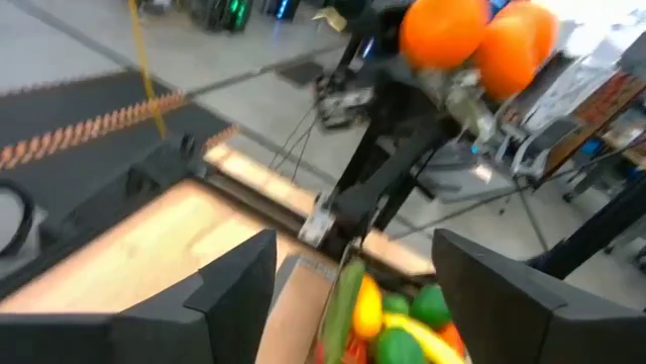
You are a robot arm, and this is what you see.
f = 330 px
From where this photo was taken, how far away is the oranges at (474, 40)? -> around 29.6 cm
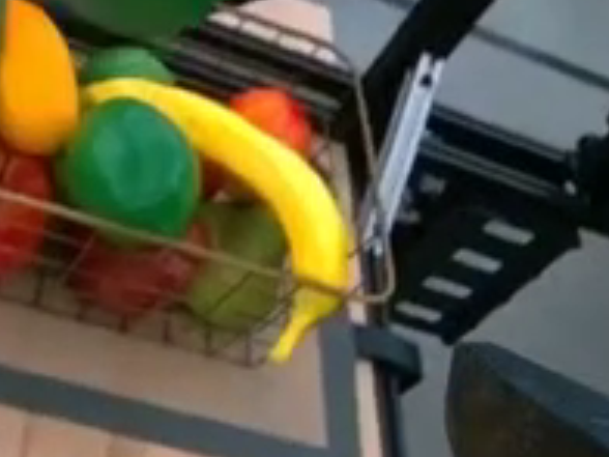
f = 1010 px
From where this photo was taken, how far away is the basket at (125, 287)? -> around 56.5 cm
